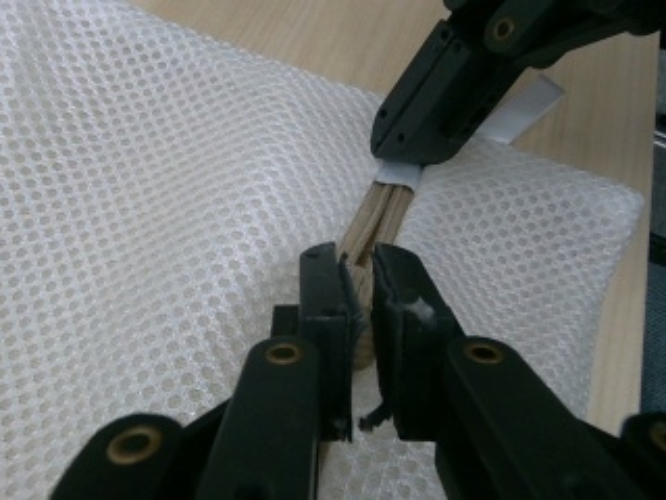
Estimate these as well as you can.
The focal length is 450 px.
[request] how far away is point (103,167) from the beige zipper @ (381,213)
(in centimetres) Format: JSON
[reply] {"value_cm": 8.5}
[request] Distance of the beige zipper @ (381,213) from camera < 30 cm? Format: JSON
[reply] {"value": true}
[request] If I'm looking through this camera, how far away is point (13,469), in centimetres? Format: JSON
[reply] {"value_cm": 10.1}
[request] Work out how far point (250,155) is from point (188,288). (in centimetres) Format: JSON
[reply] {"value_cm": 4.7}
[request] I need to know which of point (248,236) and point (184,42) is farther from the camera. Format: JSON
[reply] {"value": "point (184,42)"}
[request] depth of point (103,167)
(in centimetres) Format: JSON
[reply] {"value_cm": 13.5}
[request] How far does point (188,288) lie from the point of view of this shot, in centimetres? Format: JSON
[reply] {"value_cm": 11.9}
